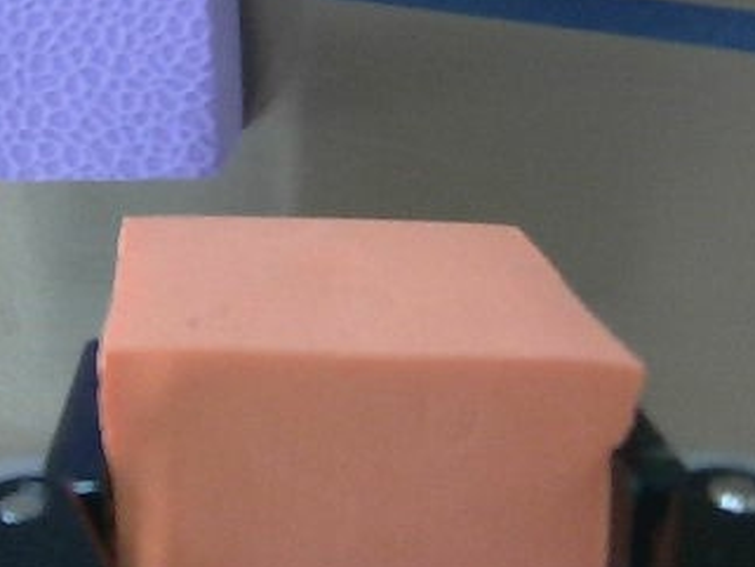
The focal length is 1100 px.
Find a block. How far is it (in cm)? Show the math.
Pixel: (365, 417)
Endpoints: (108, 454), (609, 461)
Size in the image = √((609 - 108)² + (461 - 454)²) = 501 px
Actual size ≈ 5.6 cm
Depth = focal length · actual size / size in the image = 1100 · 5.6 / 501 = 12.3 cm
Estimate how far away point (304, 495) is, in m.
0.122
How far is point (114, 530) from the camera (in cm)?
12.1
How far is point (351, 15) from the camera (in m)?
0.258
